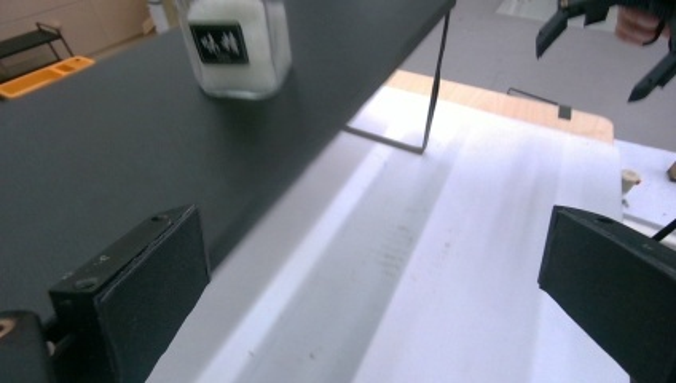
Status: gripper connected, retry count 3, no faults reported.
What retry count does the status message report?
3 retries
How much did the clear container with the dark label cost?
The photo can't tell.
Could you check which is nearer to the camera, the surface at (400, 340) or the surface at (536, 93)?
The surface at (400, 340)
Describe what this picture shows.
A wrist-camera view shows black gripper jaws near a dark raised surface holding a clear container of white contents, with a white tabletop below and part of another gripper at the upper right.
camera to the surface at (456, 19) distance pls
2576 mm
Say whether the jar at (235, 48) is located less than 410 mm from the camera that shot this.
Yes
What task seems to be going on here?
A gripper with open jaws seems to be moving around a raised dark shelf, perhaps to pick something up, though the exact task isn't clear.
